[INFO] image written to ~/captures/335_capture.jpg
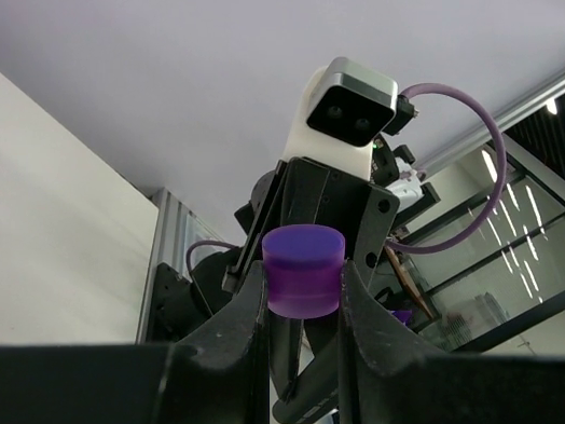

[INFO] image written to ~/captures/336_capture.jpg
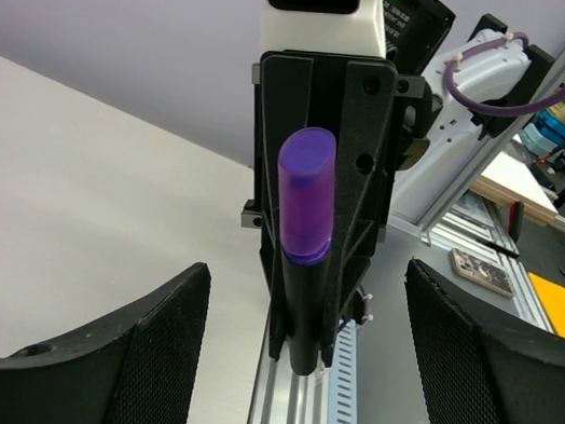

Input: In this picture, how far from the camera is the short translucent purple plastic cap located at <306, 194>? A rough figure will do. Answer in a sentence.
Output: The estimated depth of the short translucent purple plastic cap located at <306, 194> from the camera is 112 millimetres.
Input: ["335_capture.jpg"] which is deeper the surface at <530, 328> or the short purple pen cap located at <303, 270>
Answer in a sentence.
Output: Depth comparison of the surface at <530, 328> and the short purple pen cap located at <303, 270>: the farther is the surface at <530, 328>.
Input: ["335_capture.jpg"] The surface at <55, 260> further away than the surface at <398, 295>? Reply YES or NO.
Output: NO
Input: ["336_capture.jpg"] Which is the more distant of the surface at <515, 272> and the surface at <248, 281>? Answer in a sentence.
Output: Of the two, the surface at <515, 272> and the surface at <248, 281>, the farther is the surface at <515, 272>.
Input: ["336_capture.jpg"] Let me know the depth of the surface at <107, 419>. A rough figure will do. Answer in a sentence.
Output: From the lens, the surface at <107, 419> is about 78 millimetres away.
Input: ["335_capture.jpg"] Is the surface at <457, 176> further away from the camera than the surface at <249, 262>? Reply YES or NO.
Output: YES
